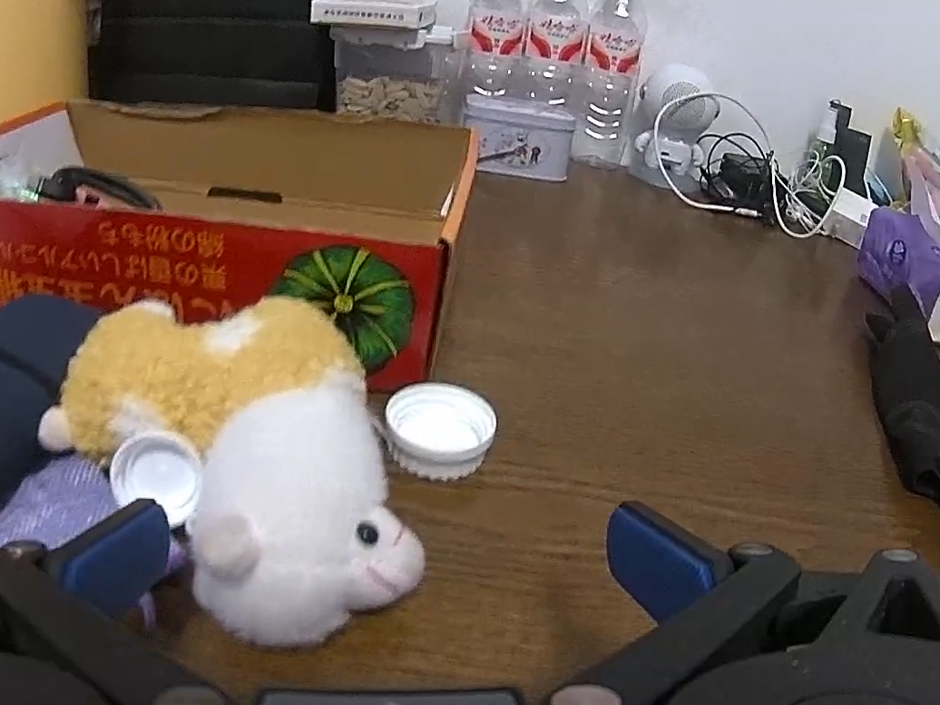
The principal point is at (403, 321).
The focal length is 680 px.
Provide the 3D position vector of the white lid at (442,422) in the camera's frame, axes x right, y down, z forward, in cm. Answer: (2.0, 2.8, 24.8)
Assuming the axes x right, y down, z forward, what is the location of the yellow-and-white plush toy in cm relative to the camera? Answer: (-2.3, 4.7, 16.2)
